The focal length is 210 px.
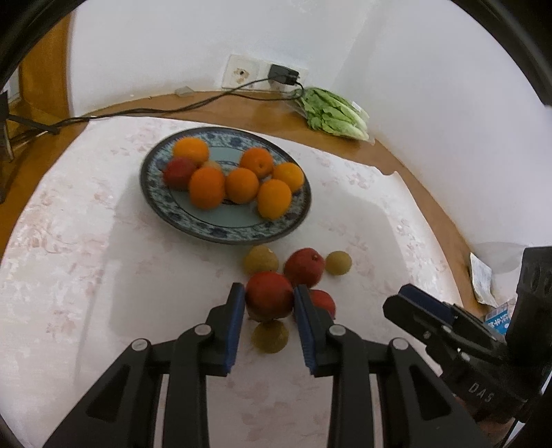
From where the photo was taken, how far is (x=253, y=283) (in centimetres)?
12.4

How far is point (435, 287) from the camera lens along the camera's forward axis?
0.234 metres

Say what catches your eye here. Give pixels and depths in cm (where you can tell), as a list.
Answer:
- worktop (86, 276)
- patterned plate (224, 231): 17.3 cm

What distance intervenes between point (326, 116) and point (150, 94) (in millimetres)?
377

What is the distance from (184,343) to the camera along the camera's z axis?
68 millimetres

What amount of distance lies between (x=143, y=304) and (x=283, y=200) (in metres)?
0.141

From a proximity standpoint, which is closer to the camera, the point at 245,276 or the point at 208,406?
the point at 208,406

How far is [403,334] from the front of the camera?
17.7 centimetres

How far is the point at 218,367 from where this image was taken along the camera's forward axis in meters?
0.065

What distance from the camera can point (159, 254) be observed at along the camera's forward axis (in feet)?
0.487

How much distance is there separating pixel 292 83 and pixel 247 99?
12.4 centimetres

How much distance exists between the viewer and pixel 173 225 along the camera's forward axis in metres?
0.144

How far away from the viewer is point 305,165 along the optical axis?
28.9 centimetres

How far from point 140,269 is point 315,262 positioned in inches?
5.17

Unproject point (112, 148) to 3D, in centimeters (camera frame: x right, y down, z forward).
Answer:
(-19.1, -10.8, 19.2)

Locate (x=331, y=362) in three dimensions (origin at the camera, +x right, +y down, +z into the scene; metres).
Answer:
(0.024, 0.047, 0.066)

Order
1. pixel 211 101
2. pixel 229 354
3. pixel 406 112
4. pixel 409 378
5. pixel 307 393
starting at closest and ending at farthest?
pixel 409 378, pixel 229 354, pixel 307 393, pixel 211 101, pixel 406 112

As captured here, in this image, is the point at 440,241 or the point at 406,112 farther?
the point at 406,112
